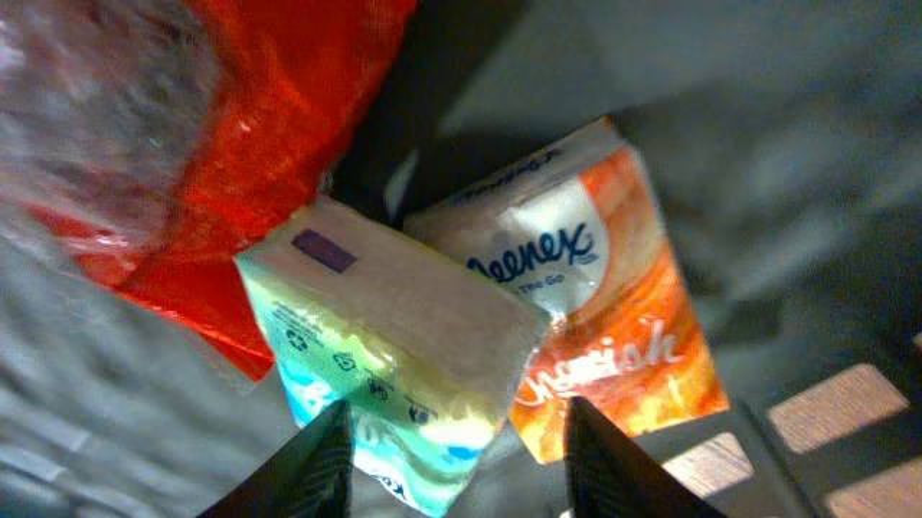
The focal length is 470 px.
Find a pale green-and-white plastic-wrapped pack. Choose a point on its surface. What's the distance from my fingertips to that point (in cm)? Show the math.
Where the fingertips would meet: at (457, 424), depth ≈ 9.5 cm
Pale green-and-white plastic-wrapped pack: at (401, 337), depth ≈ 7.5 cm
Ahead = object depth - fingertip depth = 7.5 - 9.5 = -2.0 cm
Right of the fingertips ≈ -0.9 cm
Down from the fingertips ≈ -2.1 cm
Distance = sqrt(ahead^2 + right^2 + down^2) = sqrt((-2.0)^2 + (-0.9)^2 + (-2.1)^2) = 3.0 cm
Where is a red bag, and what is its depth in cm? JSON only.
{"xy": [309, 51], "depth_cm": 6.6}
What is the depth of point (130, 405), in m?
0.162
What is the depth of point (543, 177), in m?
0.089
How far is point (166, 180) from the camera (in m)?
0.072
